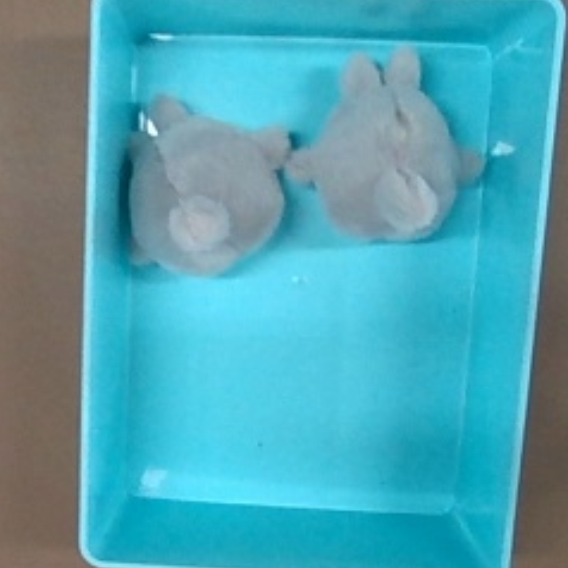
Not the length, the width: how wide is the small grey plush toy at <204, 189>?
9.0 centimeters, roughly.
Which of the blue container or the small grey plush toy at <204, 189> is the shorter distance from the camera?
The nearer one is the small grey plush toy.
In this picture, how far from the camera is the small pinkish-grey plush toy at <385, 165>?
The small pinkish-grey plush toy at <385, 165> sits about 50.2 centimeters away.
